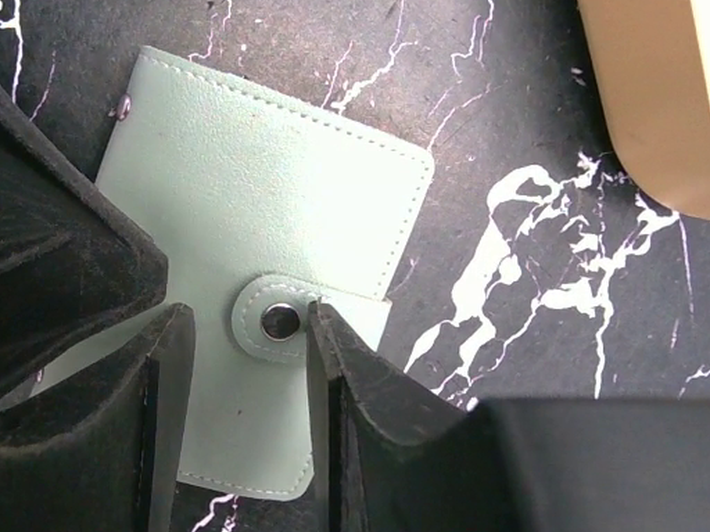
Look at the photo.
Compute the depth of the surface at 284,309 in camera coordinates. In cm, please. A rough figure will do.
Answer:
That's 15 centimetres.
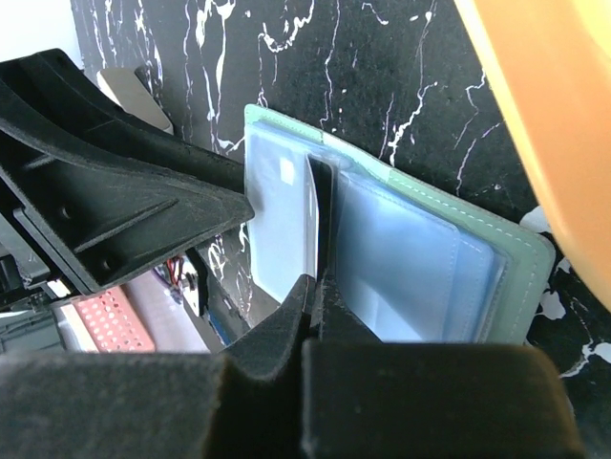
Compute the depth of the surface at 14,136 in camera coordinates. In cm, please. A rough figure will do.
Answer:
That's 17 centimetres.
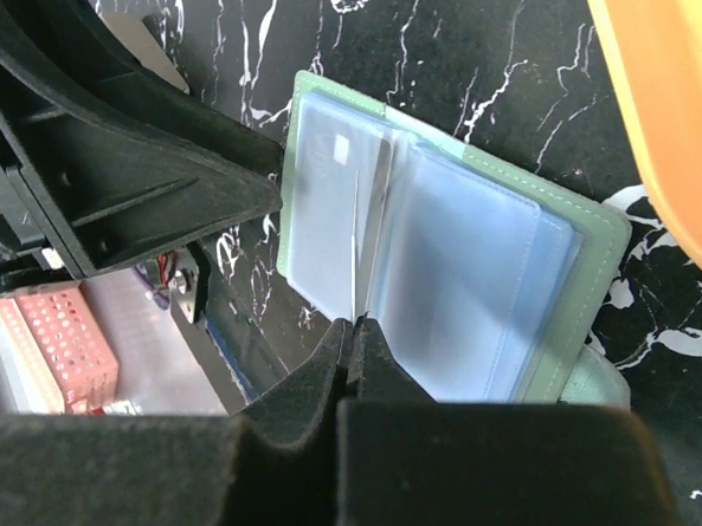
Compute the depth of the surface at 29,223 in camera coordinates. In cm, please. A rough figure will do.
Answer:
That's 20 centimetres.
